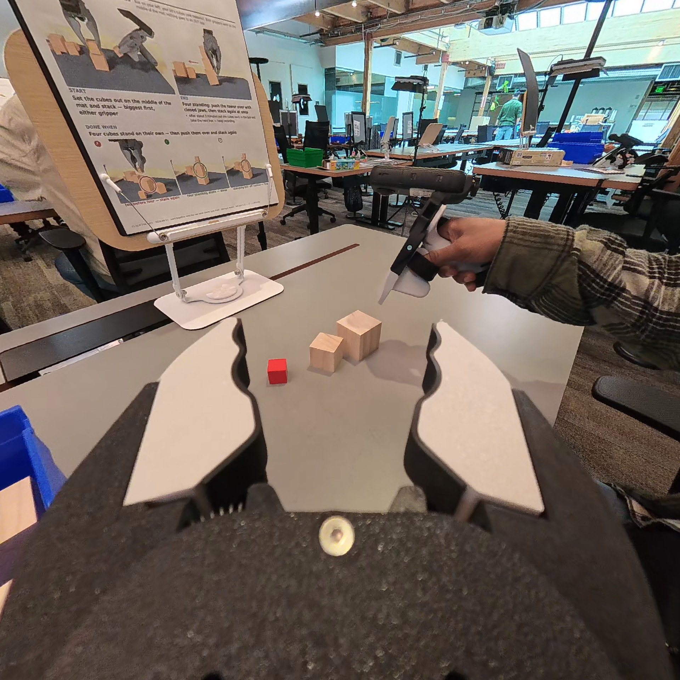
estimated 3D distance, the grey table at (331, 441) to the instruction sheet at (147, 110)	50.4 centimeters
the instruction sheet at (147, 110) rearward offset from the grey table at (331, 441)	5.7 centimeters
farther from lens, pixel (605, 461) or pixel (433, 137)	Pixel (433, 137)
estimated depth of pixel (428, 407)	8.0 centimeters
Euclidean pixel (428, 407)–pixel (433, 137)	420.6 centimeters
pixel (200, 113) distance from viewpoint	43.7 centimeters
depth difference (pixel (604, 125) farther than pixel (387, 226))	89.7 centimeters
